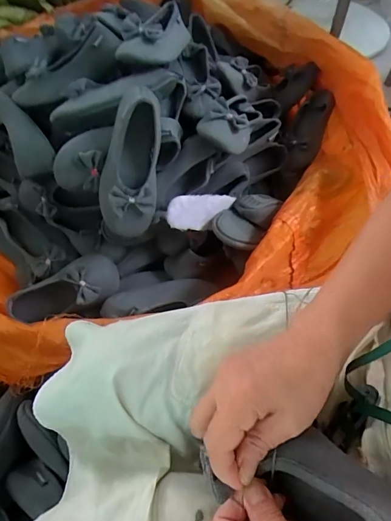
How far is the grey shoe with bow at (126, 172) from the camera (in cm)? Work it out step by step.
Edges: (135, 86), (124, 238)
True size: about 25.8 cm
Size in the image = sqrt((135 - 124)^2 + (238 - 86)^2) = 152 px
Focal length: about 380 px
Distance from the camera = focal length * true size / size in the image = 380 * 25.8 / 152 = 64.5 cm
